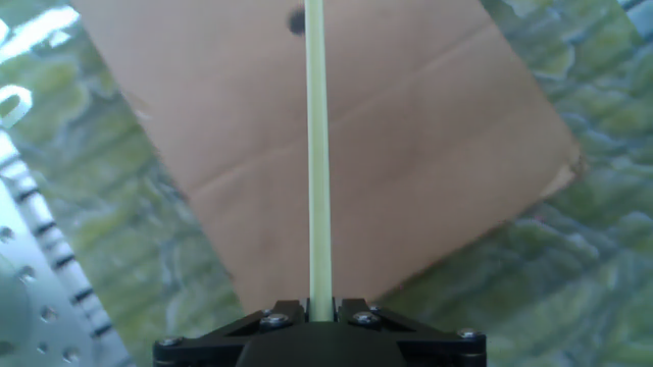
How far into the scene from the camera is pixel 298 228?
0.46 metres

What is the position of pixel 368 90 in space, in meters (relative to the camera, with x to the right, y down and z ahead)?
(0.039, -0.090, 0.464)

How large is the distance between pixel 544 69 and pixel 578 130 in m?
0.07

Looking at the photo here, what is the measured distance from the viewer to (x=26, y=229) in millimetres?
456

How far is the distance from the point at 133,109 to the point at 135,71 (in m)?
0.04

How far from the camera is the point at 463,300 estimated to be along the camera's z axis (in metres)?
0.45

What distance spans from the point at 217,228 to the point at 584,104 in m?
0.39

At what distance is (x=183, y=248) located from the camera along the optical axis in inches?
18.10

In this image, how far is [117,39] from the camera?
476mm

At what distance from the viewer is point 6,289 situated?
1.463ft

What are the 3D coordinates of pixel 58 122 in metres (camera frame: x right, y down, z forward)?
(-0.275, -0.057, 0.471)

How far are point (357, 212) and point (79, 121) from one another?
29.7 centimetres

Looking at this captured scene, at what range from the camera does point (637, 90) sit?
46.7 cm

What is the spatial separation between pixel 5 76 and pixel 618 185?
631 millimetres

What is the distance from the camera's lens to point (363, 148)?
1.507 ft

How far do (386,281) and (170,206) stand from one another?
8.94 inches

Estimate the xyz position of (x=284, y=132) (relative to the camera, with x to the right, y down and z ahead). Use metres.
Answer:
(-0.046, -0.048, 0.463)

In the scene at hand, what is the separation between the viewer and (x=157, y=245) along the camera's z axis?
0.46m
